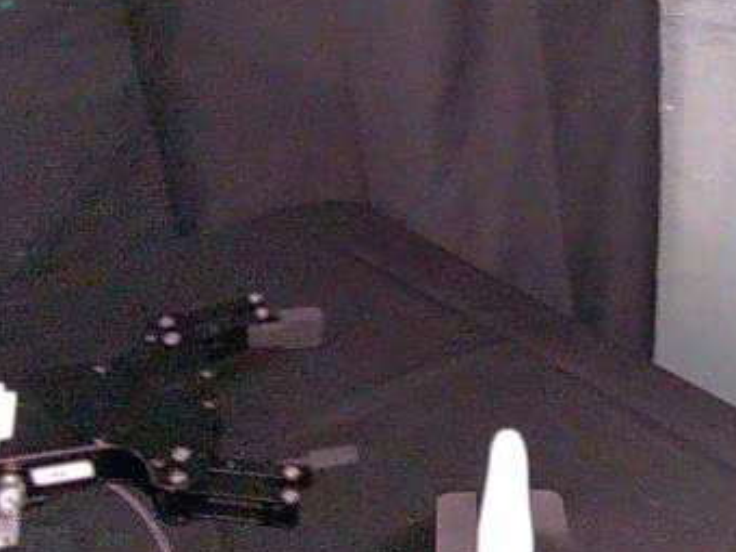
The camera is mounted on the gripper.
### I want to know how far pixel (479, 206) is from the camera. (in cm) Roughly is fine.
about 89 centimetres

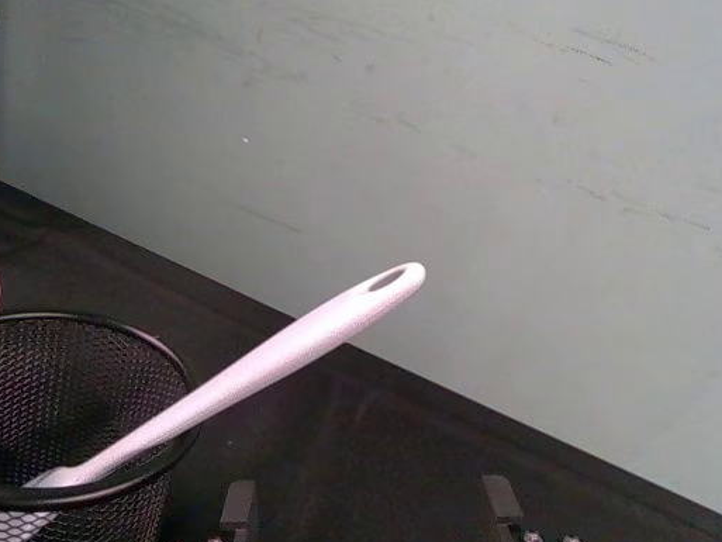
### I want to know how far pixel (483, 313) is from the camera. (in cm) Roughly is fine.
about 73 centimetres

